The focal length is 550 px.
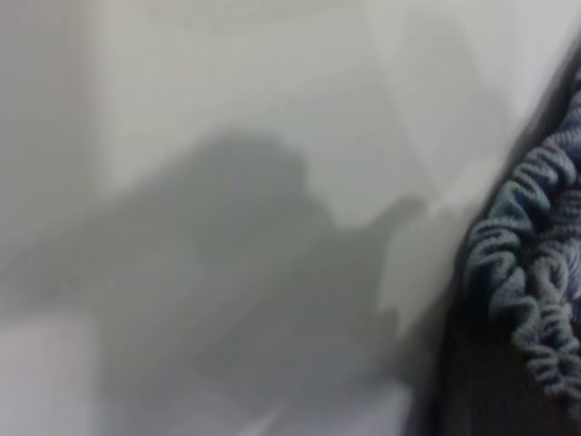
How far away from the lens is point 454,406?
115 mm

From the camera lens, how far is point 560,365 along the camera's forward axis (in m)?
0.102

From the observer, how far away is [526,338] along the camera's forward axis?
113mm

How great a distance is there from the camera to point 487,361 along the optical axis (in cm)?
10.3

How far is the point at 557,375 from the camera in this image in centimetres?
10.0

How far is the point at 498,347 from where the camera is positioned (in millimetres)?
110

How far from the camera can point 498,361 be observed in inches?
4.11

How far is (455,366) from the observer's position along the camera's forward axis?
11.5cm
